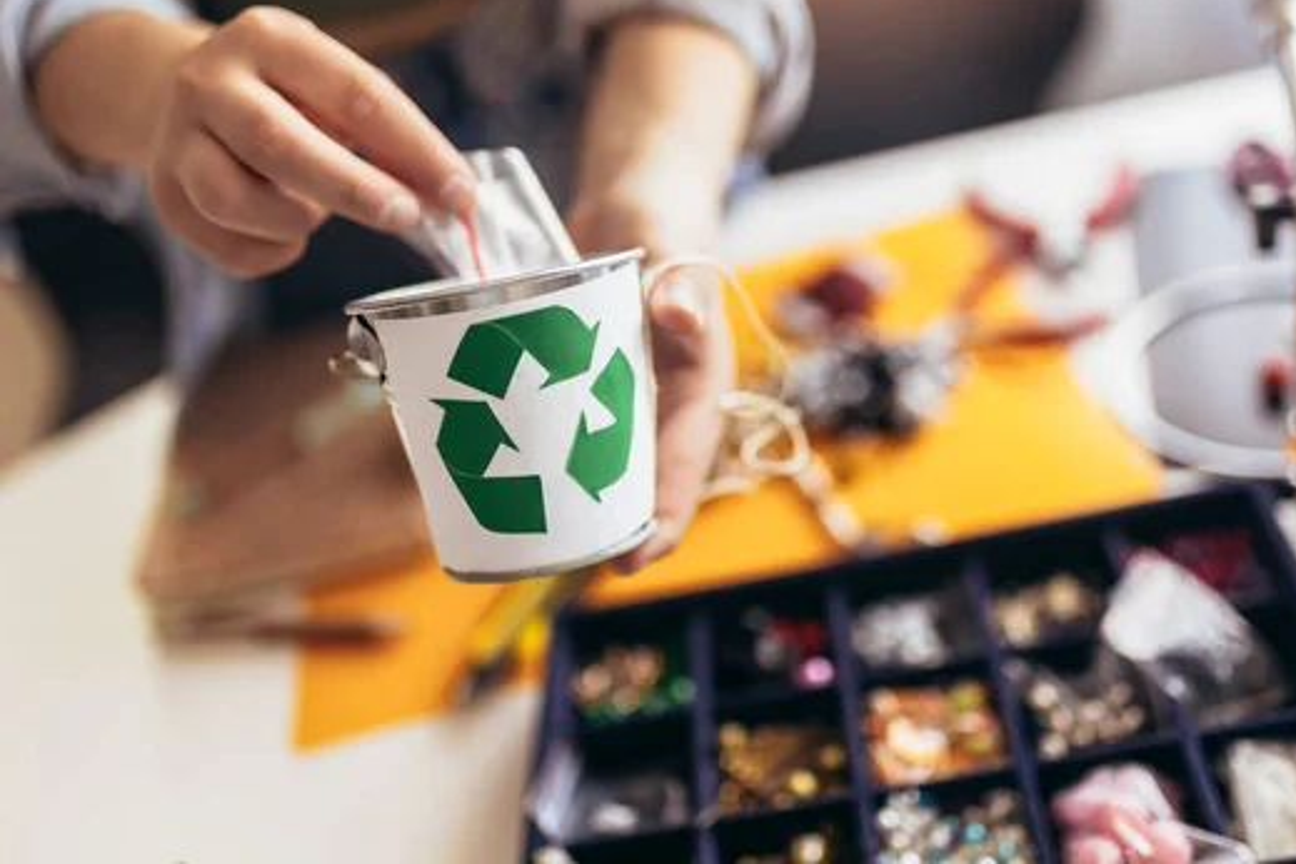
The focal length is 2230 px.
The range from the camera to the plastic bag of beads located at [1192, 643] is 793 millimetres.
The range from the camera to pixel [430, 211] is 692 millimetres.
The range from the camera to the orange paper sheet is 927 millimetres.
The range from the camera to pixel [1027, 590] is 850 millimetres.
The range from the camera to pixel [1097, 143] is 1118 millimetres.
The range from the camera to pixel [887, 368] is 968 millimetres.
